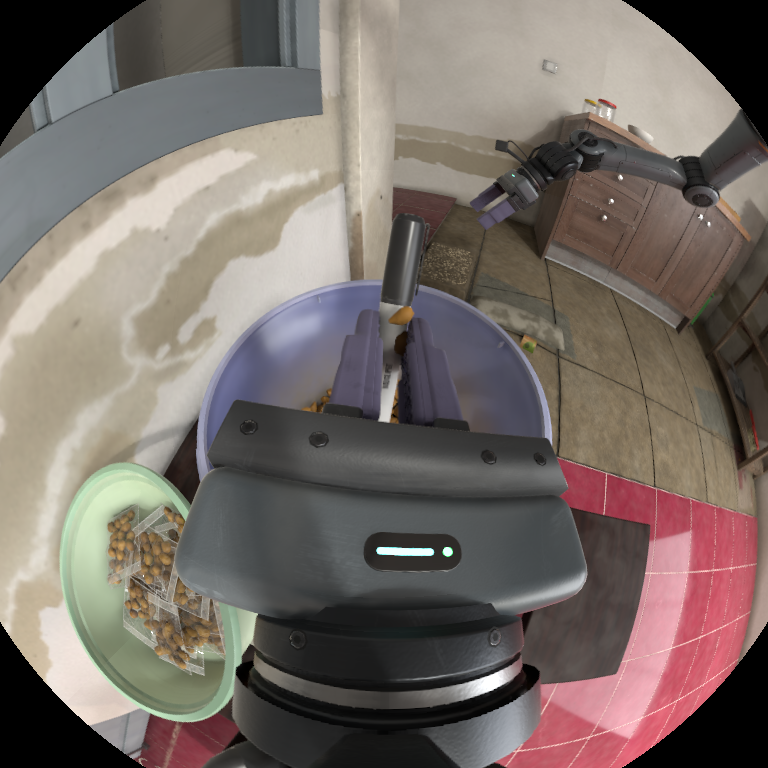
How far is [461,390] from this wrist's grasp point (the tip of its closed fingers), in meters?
0.137

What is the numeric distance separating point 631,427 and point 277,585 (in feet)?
3.708

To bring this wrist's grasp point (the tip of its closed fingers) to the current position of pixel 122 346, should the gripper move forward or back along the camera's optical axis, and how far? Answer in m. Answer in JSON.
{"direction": "forward", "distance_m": 0.030}

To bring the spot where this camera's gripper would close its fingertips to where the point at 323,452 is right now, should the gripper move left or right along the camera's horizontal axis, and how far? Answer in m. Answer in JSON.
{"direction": "left", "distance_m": 0.017}

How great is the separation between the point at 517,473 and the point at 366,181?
1.929 ft

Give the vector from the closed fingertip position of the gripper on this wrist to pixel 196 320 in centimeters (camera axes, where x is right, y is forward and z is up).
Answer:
(-23.3, 12.1, 5.0)

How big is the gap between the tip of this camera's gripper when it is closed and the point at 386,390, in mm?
32

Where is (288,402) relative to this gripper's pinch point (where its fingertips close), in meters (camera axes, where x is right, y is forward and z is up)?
(-0.100, 0.112, -0.046)

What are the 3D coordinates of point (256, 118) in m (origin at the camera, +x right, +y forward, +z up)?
(-0.158, 0.194, 0.328)

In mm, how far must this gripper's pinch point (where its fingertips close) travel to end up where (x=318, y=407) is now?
172

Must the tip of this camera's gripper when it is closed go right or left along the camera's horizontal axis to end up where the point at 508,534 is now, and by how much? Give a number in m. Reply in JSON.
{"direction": "right", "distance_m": 0.023}

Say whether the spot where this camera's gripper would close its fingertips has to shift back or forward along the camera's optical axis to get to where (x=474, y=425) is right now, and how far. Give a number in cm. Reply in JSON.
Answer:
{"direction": "forward", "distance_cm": 9.9}

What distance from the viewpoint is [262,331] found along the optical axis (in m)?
0.211

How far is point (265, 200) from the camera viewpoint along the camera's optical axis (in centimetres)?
29.3

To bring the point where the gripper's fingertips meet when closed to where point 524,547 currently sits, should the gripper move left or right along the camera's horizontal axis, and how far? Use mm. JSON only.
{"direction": "right", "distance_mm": 27}

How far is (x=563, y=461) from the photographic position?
2.095 ft

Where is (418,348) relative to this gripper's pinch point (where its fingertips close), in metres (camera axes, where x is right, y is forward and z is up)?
(0.011, -0.032, -0.012)

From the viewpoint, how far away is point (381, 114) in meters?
0.365

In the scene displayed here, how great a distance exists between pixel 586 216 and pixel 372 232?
4.059ft

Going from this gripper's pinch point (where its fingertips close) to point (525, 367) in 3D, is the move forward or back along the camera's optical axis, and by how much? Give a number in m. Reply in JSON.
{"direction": "forward", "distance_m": 0.035}
